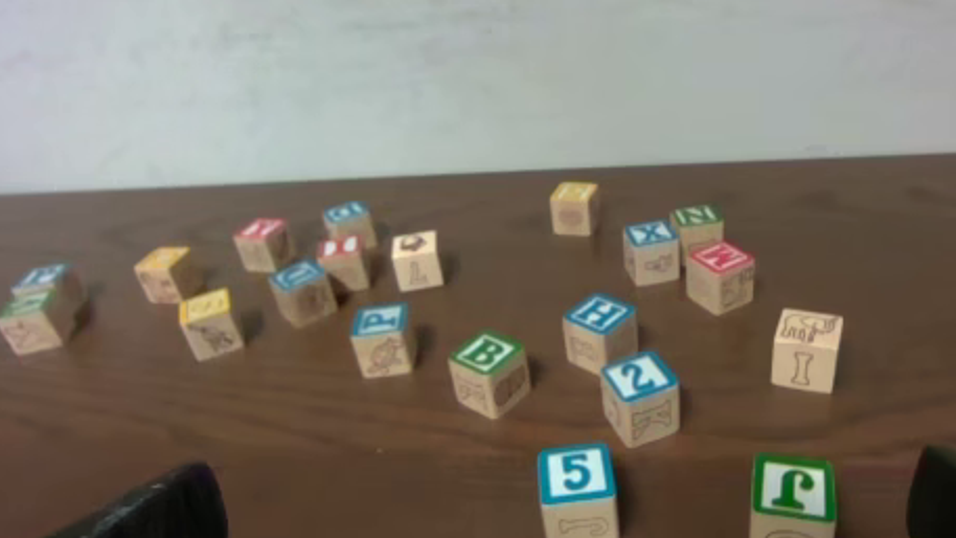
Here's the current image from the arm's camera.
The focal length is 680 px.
Prompt: Reading the camera's view from left to right, is the gripper reached after the small cube at 806,338?
A) no B) yes
Response: A

Prompt: Tallying items from right to left across the image, does the small cube at 806,338 get tallied before the blue-edged cube at 603,319?
A) no B) yes
Response: B

Prompt: In the camera's image, would moving the block at 793,503 straight to the right head it toward the blue-edged cube at 603,319?
A) no B) yes
Response: A

Prompt: A graduated filter darkens the photo progressively toward its bottom edge. Which of the block at 793,503 or the small cube at 806,338 gets darkened more?
A) the block B) the small cube
Response: A

